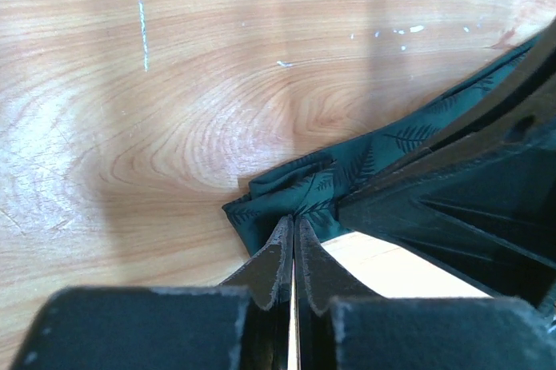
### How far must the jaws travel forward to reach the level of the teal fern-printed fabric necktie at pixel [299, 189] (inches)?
About 0.6in.

